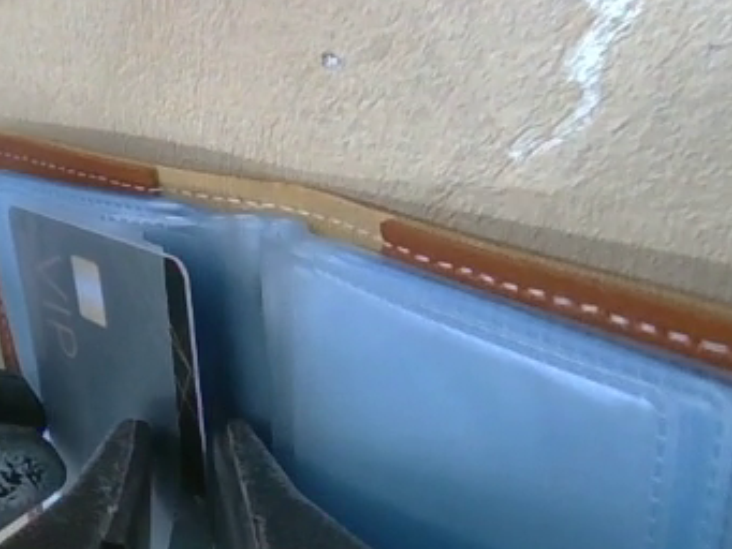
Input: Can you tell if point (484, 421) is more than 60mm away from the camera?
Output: Yep
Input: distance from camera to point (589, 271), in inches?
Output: Approx. 4.2in
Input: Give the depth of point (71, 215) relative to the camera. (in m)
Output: Approx. 0.149m
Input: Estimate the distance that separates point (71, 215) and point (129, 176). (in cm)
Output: Approx. 1.2cm
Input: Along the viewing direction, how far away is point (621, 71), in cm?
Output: Approx. 10.1cm
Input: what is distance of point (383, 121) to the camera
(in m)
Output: Approx. 0.119m
